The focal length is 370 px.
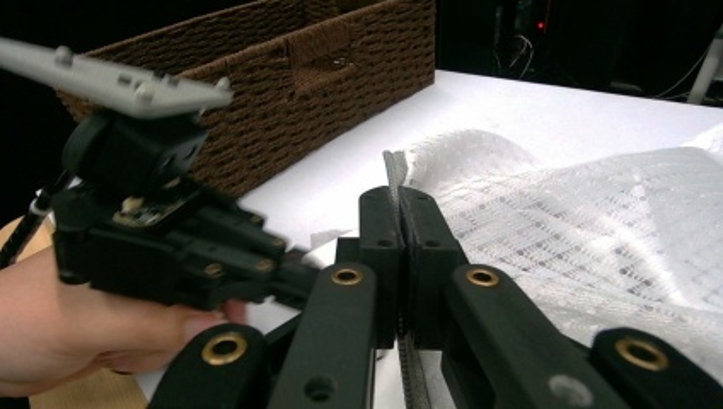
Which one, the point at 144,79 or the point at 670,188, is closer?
the point at 144,79

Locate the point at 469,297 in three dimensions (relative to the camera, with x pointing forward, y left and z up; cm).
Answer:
(6.6, -1.9, -1.7)

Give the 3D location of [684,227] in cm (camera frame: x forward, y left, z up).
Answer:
(22.9, -20.2, -1.5)

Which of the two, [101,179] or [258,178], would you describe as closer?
[101,179]

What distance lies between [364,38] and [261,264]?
0.302 meters

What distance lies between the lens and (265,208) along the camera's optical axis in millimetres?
333

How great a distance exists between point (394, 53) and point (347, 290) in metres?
0.405

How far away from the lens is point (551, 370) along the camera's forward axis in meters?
0.049

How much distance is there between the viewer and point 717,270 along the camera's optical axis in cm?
20.5

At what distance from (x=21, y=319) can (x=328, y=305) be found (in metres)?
0.173

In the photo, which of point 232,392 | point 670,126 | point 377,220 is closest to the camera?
point 232,392

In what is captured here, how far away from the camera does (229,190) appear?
33.5cm

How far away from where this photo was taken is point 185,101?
0.145m

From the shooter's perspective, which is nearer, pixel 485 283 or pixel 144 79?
pixel 485 283

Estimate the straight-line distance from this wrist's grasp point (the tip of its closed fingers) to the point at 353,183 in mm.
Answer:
234

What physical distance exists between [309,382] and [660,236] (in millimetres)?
263

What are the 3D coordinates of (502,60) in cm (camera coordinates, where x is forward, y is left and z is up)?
(160.9, -61.6, 62.7)

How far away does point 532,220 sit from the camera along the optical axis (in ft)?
0.756

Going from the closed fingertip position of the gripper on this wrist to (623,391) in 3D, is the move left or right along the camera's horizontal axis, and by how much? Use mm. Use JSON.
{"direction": "right", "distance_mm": 28}

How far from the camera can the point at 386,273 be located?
81 millimetres

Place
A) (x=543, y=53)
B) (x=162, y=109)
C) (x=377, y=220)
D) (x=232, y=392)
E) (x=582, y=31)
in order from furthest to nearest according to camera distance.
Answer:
(x=543, y=53)
(x=582, y=31)
(x=162, y=109)
(x=377, y=220)
(x=232, y=392)

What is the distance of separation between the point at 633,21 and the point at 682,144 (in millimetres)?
1299

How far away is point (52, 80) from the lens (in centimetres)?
12.8

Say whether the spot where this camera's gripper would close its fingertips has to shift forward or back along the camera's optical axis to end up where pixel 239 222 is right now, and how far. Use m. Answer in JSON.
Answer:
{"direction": "forward", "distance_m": 0.073}

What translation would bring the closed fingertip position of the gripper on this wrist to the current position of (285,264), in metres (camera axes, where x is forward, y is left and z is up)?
(0.060, 0.044, -0.022)

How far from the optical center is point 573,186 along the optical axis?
0.257m

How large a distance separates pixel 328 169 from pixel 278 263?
20.5cm
